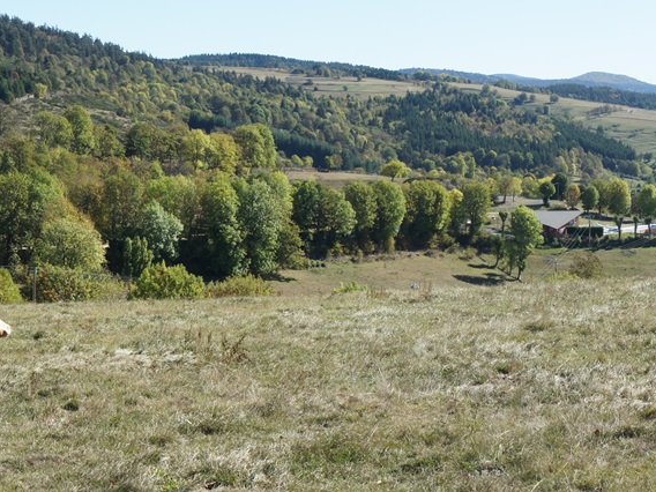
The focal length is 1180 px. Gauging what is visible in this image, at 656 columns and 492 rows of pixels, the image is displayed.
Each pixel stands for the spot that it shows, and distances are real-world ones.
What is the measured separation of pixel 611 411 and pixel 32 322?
487 inches

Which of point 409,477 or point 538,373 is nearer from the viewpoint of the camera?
point 409,477

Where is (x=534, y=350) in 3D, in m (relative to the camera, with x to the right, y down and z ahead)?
(2.85, 1.49, 17.87)

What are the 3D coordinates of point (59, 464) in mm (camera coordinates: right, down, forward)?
(-2581, 2138, 11240)

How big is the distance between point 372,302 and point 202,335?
6.67 meters

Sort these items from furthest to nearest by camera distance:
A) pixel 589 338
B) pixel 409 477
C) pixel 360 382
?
pixel 589 338 > pixel 360 382 > pixel 409 477

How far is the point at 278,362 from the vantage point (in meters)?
17.4

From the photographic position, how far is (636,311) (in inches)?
839

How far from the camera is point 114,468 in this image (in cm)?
1092

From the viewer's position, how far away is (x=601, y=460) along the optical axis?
11.4 meters

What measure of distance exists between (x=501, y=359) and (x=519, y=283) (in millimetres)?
13927

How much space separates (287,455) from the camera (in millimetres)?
11544

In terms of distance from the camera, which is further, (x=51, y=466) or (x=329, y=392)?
(x=329, y=392)

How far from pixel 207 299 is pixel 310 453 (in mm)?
17917

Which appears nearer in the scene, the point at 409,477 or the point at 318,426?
the point at 409,477

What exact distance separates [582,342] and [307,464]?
820 cm

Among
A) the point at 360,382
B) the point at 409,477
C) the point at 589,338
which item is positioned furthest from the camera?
the point at 589,338

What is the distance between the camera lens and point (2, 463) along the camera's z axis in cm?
1126

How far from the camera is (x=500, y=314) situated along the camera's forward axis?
74.0 feet

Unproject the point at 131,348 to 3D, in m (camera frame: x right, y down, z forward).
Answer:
(-3.12, 1.64, 18.70)

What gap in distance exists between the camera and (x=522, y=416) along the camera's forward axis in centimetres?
1354

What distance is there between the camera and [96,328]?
21451 millimetres

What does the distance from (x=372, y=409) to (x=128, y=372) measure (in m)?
4.13
